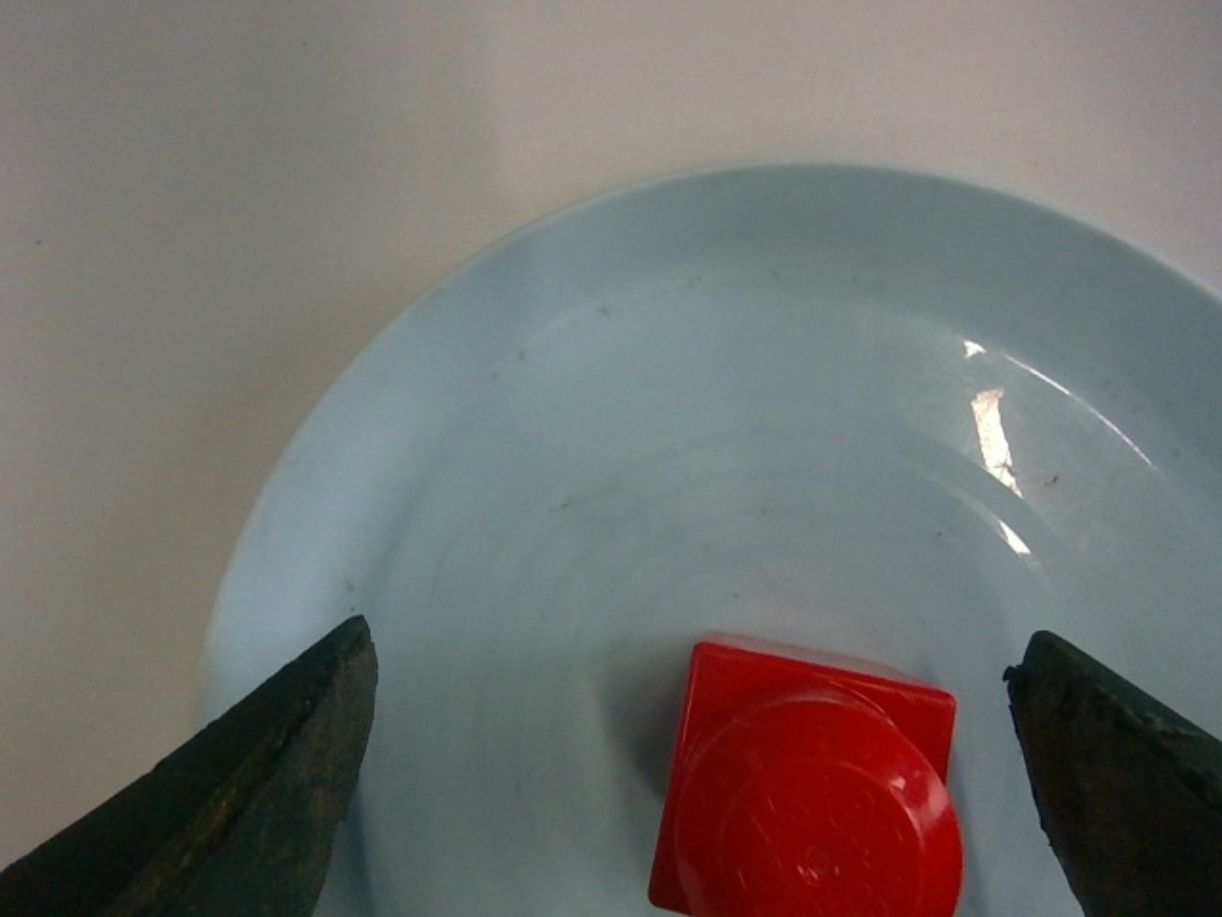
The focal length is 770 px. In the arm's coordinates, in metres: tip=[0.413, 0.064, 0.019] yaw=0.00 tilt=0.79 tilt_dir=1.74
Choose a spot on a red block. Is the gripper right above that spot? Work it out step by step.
Red block: pixel (812, 803)
Spot straight below the gripper: (697, 651)
Gap right in the picture ≈ 0.014 m
Gap up in the picture ≈ -0.016 m
Picture right, in the arm's axes = (cos(yaw), sin(yaw)) = (cos(0.00), sin(0.00)) = (1.000, 0.000)
Picture up, in the arm's axes = (-sin(yaw), cos(yaw)) = (0.000, 1.000)
Move = gap right · picture right + gap up · picture up = 0.014 · (1.000, 0.000) + (-0.016) · (0.000, 1.000) = (0.014, -0.016) m
Target = tip + move = (0.413, 0.064) + (0.014, -0.016) = (0.427, 0.048) m
Length of the move = √(0.014² + (-0.016)²) = 0.021 m
Lined up (within 0.02 m)? 0.021 ≥ 0.02, so no
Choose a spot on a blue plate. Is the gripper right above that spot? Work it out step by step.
Blue plate: pixel (573, 478)
Spot straight below the gripper: (697, 651)
Gap right in the picture ≈ -0.022 m
Gap up in the picture ≈ 0.029 m
Picture right, in the arm's axes = (cos(yaw), sin(yaw)) = (cos(0.00), sin(0.00)) = (1.000, 0.000)
Picture up, in the arm's axes = (-sin(yaw), cos(yaw)) = (0.000, 1.000)
Move = gap right · picture right + gap up · picture up = -0.022 · (1.000, 0.000) + 0.029 · (0.000, 1.000) = (-0.022, 0.029) m
Target = tip + move = (0.413, 0.064) + (-0.022, 0.029) = (0.391, 0.093) m
Length of the move = √((-0.022)² + 0.029²) = 0.036 m
Lined up (within 0.02 m)? 0.036 ≥ 0.02, so no
